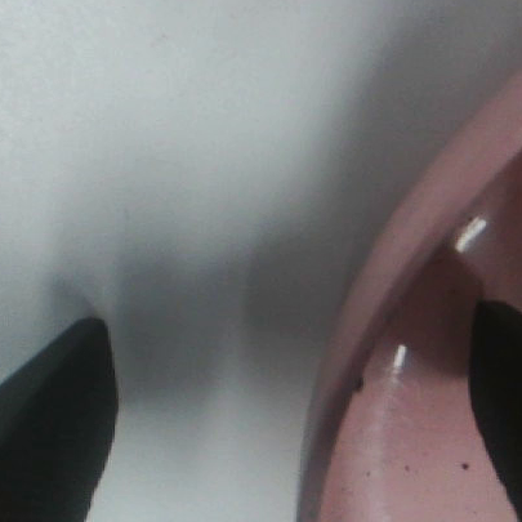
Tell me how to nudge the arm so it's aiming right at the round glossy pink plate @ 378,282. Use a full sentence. For the TCP to aim directly at the round glossy pink plate @ 378,282, the required in-plane correction is 1.7 cm to the right and 1.7 cm up.
